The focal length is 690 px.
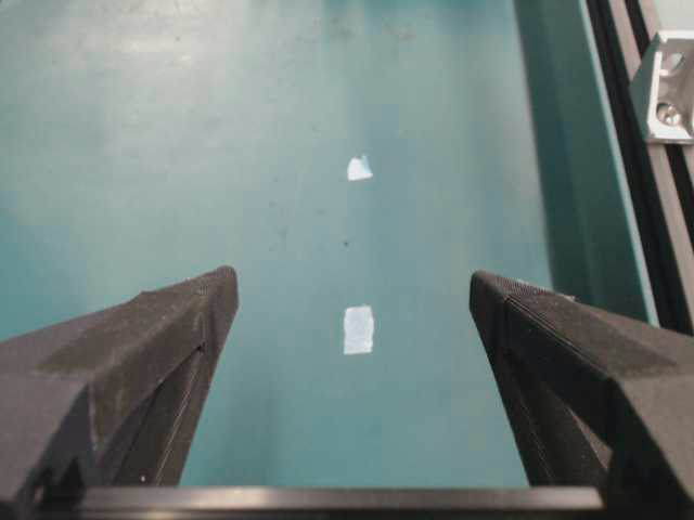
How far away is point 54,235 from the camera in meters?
0.260

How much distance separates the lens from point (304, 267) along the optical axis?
25.6 cm

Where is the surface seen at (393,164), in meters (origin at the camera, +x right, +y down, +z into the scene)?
(0.023, -0.038, 0.283)

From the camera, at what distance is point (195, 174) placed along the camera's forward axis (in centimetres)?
27.7

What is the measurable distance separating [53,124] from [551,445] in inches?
9.58

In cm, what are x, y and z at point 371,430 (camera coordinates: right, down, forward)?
(1.2, 5.7, 22.4)

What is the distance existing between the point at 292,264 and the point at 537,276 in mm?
91

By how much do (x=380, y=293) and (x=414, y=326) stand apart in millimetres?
18

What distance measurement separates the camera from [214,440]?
0.727 feet

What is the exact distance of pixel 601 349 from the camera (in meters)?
0.106

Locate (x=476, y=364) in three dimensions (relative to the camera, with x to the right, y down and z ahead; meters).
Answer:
(0.048, 0.037, 0.237)

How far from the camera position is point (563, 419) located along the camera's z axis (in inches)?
5.22

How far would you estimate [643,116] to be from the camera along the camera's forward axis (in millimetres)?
246

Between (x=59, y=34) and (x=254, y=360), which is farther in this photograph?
(x=59, y=34)

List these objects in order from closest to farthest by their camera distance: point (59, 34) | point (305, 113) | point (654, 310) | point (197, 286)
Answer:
point (197, 286) → point (654, 310) → point (305, 113) → point (59, 34)

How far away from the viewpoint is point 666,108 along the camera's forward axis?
24.8cm

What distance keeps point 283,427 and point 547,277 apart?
0.112 metres

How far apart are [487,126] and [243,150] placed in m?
0.104

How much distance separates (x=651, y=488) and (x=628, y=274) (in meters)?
0.184

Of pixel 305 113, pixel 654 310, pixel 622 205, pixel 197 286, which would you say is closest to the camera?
pixel 197 286

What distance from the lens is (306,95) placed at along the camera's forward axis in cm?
30.2

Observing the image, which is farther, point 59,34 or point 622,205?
point 59,34
